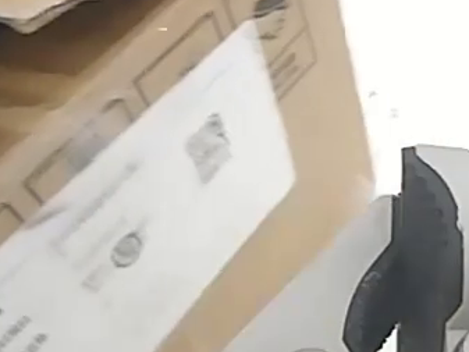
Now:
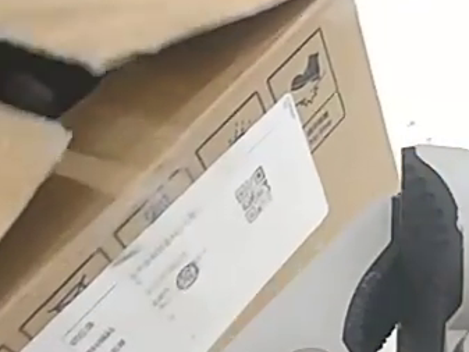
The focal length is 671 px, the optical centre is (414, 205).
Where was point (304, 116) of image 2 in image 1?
[267, 53]
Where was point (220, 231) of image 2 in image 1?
[168, 193]
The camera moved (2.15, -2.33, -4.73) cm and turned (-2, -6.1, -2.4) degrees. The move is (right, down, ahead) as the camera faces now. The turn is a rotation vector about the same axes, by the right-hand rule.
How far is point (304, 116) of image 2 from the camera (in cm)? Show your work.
Same point in image 1: (267, 53)
Lens distortion: small
Corrected for the turn = (267, 53) rotated by (2, 6.1, 2.4) degrees = (346, 26)
Parallax in y = 26 − 116 = -90 px
Pixels from centre = 26 − 205 = -179 px
Depth = (focal length × move down − pixels from centre × move ahead) ÷ parallax = (671 × (-2.33) − (-179) × (-4.73)) ÷ (-90) = (-1563.43 − 846.67) ÷ (-90) = -2410.1 ÷ (-90) = 26.8 cm
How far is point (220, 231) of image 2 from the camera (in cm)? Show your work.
Same point in image 1: (168, 193)
Lens distortion: small
Corrected for the turn = (168, 193) rotated by (2, 6.1, 2.4) degrees = (247, 162)
Parallax in y = 162 − 231 = -69 px
Pixels from centre = 162 − 205 = -43 px
Depth = (focal length × move down − pixels from centre × move ahead) ÷ parallax = (671 × (-2.33) − (-43) × (-4.73)) ÷ (-69) = (-1563.43 − 203.39) ÷ (-69) = -1766.82 ÷ (-69) = 25.6 cm
